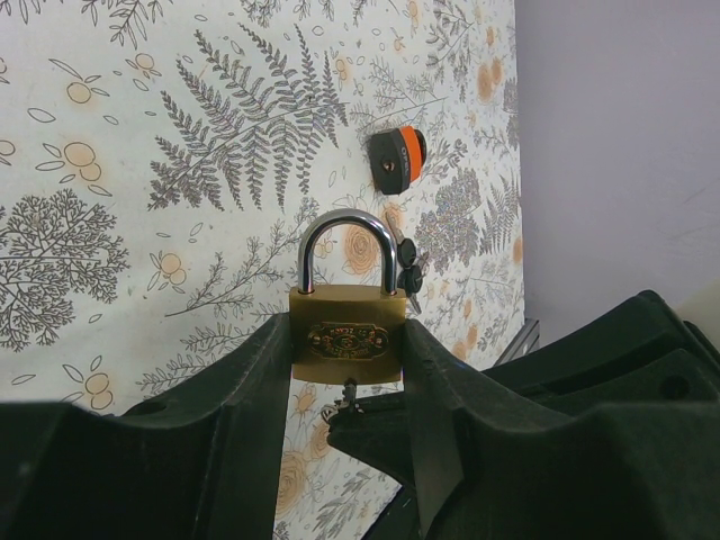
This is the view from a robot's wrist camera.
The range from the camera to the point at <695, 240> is 538 mm.
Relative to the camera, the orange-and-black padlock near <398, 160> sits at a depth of 316 mm.
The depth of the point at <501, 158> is 539 mm.
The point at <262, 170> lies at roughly 250 mm from the camera.
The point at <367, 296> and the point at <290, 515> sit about 75 mm from each other.
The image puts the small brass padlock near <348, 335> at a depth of 135 mm.
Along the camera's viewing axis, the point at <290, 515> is 71 mm out.
